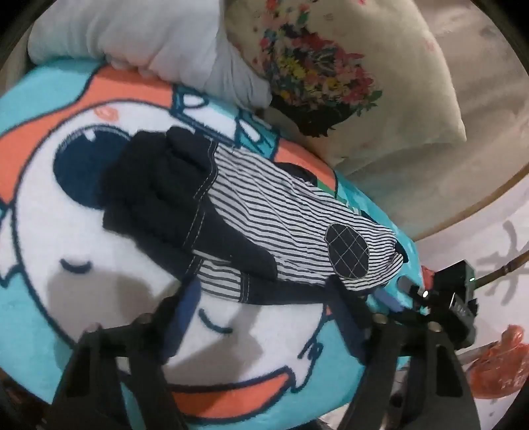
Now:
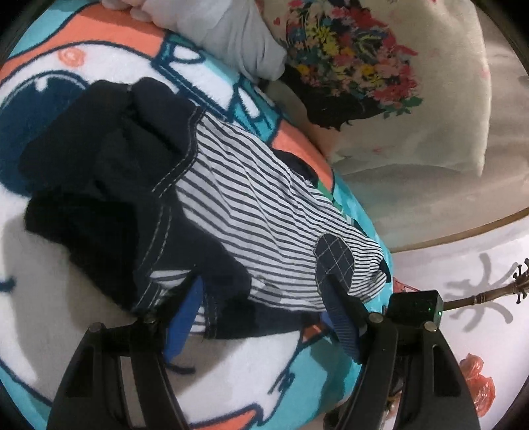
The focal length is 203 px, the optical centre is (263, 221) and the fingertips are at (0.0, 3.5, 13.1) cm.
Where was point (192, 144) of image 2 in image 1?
[213, 166]
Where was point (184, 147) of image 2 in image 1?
[209, 169]
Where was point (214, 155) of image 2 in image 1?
[229, 172]
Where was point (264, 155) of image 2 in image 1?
[267, 167]
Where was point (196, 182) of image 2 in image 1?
[221, 189]
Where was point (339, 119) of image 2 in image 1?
[323, 127]
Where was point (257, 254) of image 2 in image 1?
[275, 240]
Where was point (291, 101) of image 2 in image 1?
[284, 121]
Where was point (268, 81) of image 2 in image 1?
[262, 109]
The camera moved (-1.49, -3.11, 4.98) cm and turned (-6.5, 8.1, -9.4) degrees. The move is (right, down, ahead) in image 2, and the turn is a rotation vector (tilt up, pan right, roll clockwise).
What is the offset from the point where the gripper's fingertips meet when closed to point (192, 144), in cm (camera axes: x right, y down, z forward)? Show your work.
In image 1: (213, 166)
Lens distortion: too large to triangulate
Estimated depth ≈ 11.9 cm
Right of the camera ≈ -4.6 cm
Down from the camera ≈ -5.0 cm
Offset = (right, down, depth) - fingertips = (-4.6, -5.0, 11.9) - (0.0, 3.5, 13.1) = (-4.6, -8.5, -1.2) cm
Would closing now pinch that exact spot? no
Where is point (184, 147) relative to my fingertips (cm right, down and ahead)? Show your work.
In image 1: (209, 169)
Lens distortion: too large to triangulate
Estimated depth ≈ 11.3 cm
Right of the camera ≈ -4.9 cm
Down from the camera ≈ -4.6 cm
Offset = (right, down, depth) - fingertips = (-4.9, -4.6, 11.3) - (0.0, 3.5, 13.1) = (-4.9, -8.1, -1.8) cm
Would closing now pinch that exact spot? no
